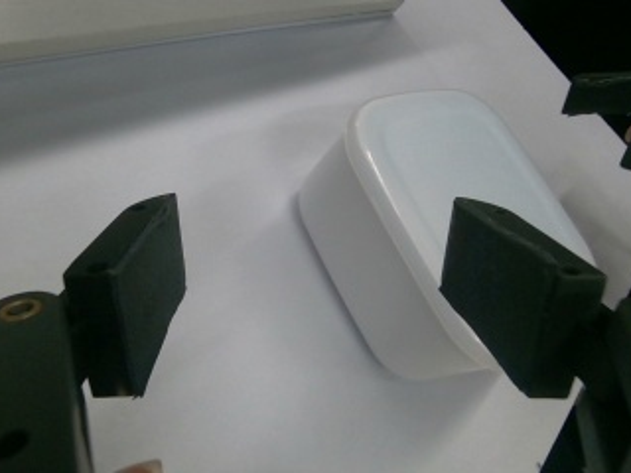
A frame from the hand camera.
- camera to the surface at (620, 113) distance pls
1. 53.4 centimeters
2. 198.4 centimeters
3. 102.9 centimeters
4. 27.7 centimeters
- 4
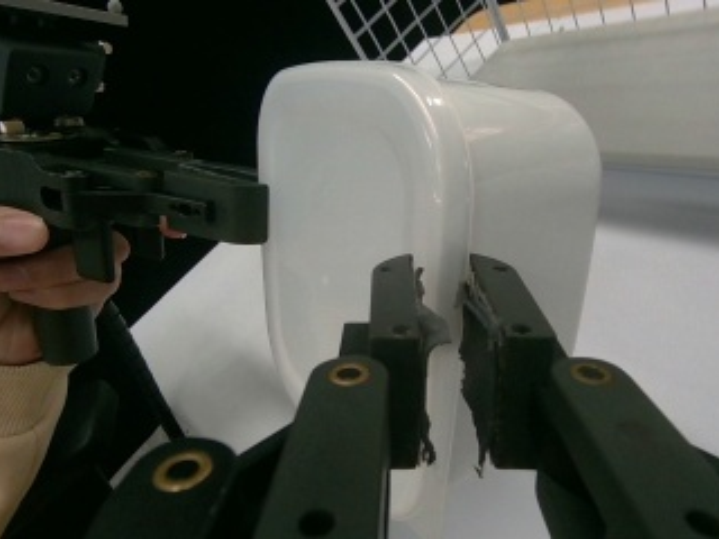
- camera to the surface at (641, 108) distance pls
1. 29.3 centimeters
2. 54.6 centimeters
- 1
